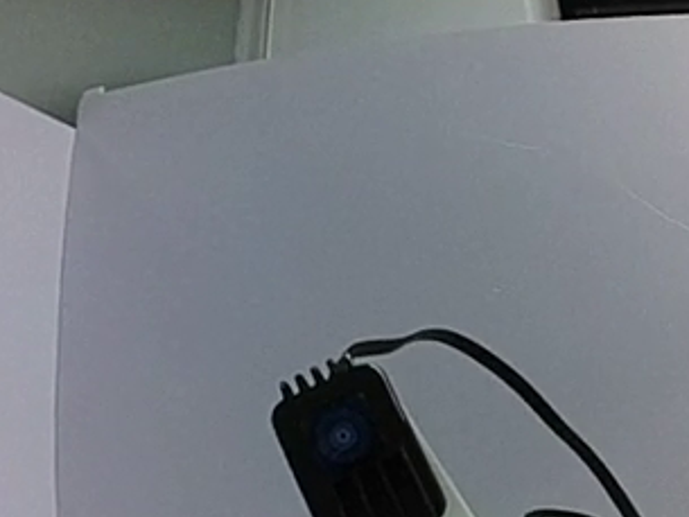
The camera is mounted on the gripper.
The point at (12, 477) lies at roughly 32.1 inches from the camera.
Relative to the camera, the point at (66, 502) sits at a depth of 34.5 inches.
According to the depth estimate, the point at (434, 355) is 29.6 inches from the camera.
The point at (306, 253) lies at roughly 32.3 inches from the camera.
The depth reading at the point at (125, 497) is 33.4 inches.
